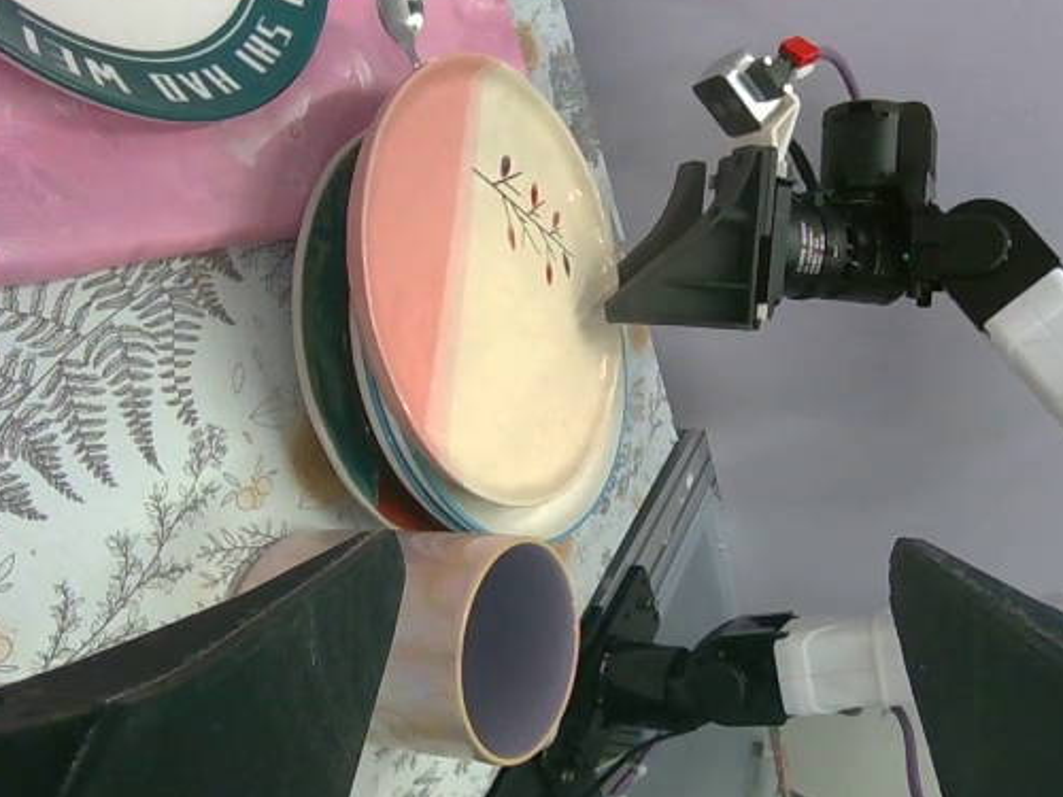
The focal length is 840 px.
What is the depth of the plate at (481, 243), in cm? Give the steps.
Real size ≈ 20.0 cm
Opposite edges: (466, 57), (500, 502)
Apparent size = √((500 - 466)² + (502 - 57)²) = 446 px
Distance = focal length · real size / apparent size = 840 · 20.0 / 446 = 37.7 cm
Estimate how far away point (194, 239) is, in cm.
30.5
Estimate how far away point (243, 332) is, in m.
0.341
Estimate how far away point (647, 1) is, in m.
0.615
